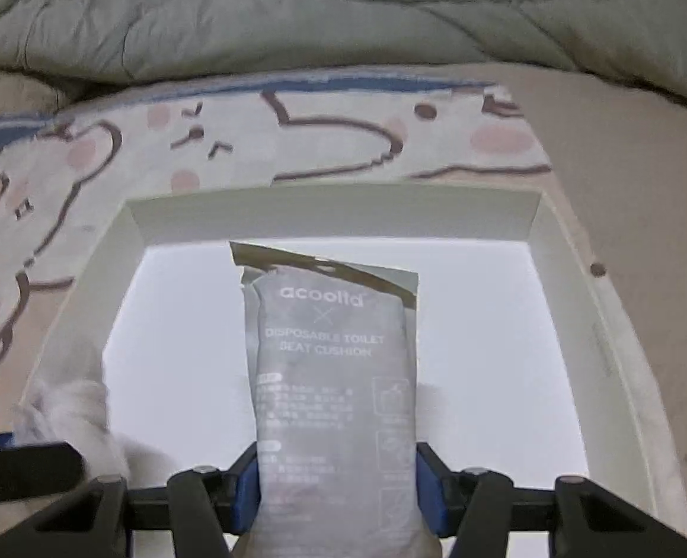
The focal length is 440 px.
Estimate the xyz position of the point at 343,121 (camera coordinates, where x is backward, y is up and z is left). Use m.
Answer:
(-0.445, 0.167, 0.000)

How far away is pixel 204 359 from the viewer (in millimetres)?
260

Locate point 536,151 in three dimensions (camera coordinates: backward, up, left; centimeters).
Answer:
(-38.1, 12.7, -18.1)

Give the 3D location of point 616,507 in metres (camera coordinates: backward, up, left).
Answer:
(-0.066, -0.043, -0.055)

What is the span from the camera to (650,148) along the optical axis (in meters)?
0.46

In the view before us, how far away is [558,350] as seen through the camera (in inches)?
10.00

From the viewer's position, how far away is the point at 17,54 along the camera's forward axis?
51.9cm

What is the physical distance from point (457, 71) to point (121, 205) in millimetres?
495

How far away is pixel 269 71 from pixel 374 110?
0.25m

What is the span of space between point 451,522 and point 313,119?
16.80 inches

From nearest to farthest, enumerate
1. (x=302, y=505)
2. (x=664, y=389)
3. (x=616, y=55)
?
(x=302, y=505), (x=664, y=389), (x=616, y=55)

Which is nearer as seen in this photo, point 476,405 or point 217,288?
point 476,405

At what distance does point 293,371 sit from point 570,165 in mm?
422

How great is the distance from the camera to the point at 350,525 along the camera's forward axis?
107 mm

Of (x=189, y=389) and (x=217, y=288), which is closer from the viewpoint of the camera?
(x=189, y=389)

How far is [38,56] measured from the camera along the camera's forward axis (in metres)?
0.54

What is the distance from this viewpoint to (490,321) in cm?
27.1

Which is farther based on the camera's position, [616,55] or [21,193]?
[616,55]

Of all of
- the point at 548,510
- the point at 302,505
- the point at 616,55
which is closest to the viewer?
the point at 548,510

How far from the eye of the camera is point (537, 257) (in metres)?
0.30

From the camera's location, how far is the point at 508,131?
41.3 cm

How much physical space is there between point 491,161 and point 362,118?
5.62 inches

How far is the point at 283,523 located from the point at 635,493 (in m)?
0.16
